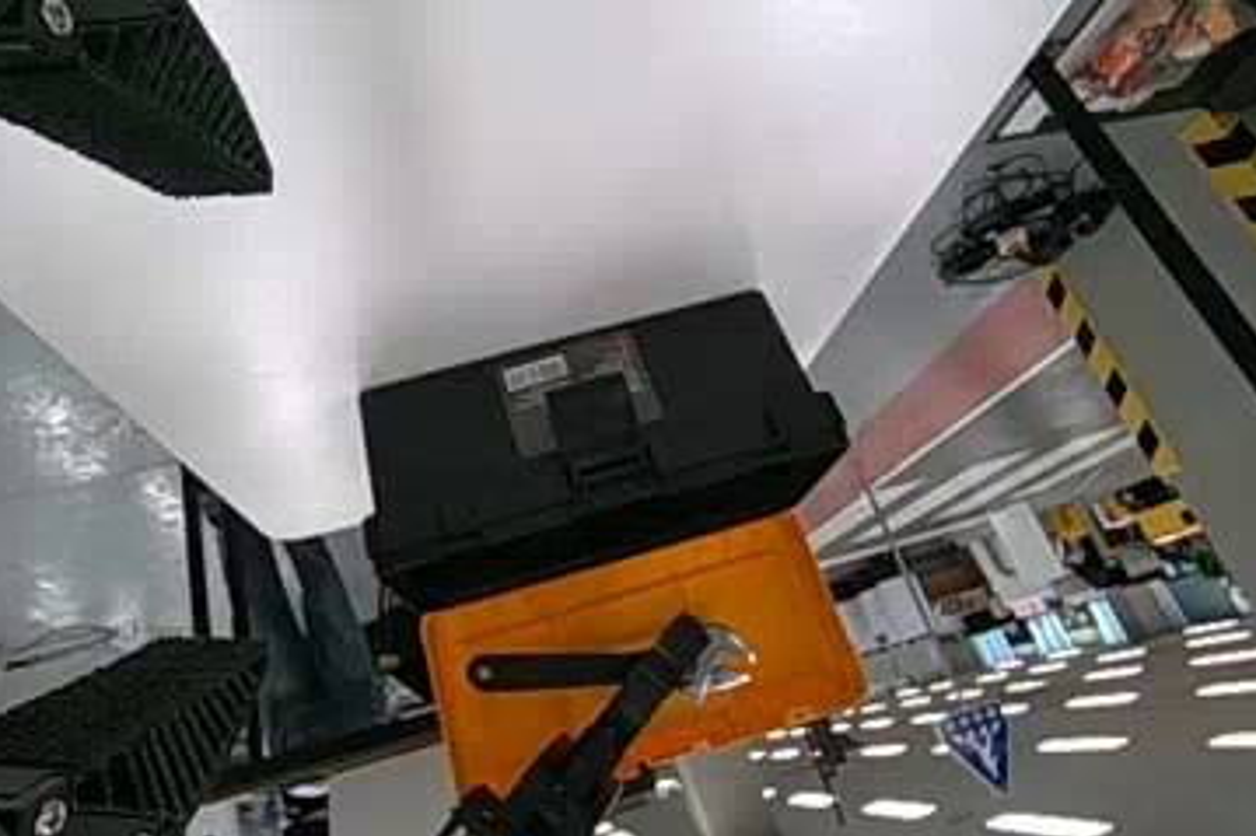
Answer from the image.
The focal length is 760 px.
If you faced the camera, which of your ears, left or right, would be farther from the blue-and-white sign?
Answer:
right
Of the two upright gridlines in a rule-of-thirds overlay, which one, left or right, is closer to the blue-and-white sign?
Answer:
right
